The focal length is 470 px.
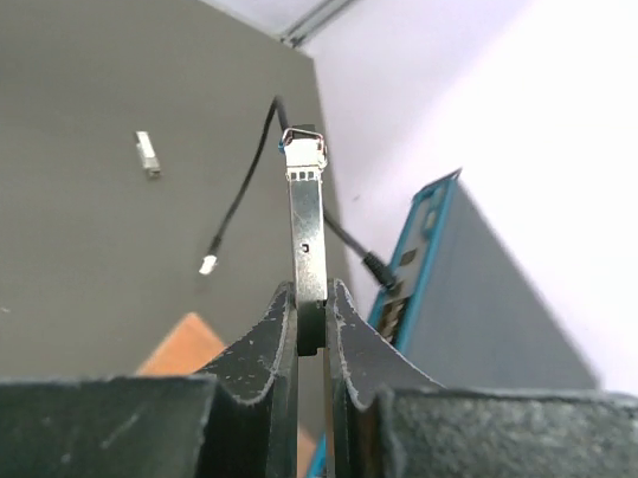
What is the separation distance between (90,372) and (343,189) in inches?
18.86

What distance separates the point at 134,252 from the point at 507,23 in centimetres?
54.8

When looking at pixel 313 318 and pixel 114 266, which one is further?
pixel 114 266

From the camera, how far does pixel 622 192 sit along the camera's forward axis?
0.50m

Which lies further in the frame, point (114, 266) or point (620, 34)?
point (620, 34)

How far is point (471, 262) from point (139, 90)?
430 mm

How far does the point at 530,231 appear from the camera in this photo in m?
0.57

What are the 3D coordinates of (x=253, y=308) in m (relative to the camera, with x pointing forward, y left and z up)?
(0.583, 0.081, -0.086)

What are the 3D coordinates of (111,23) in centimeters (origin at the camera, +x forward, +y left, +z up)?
(55.1, 24.9, 25.9)

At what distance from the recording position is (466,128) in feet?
2.08

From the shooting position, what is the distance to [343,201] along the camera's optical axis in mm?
777

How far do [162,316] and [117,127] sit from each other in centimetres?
21.7

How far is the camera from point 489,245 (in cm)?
41.1

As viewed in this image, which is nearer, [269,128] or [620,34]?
[620,34]

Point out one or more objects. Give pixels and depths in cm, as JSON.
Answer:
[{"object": "switch", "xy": [468, 301], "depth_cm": 34.7}, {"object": "pale plug", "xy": [205, 265], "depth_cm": 53.6}]

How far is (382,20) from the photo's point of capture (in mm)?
745

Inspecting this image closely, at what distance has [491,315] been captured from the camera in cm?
36.5

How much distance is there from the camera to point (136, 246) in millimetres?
494
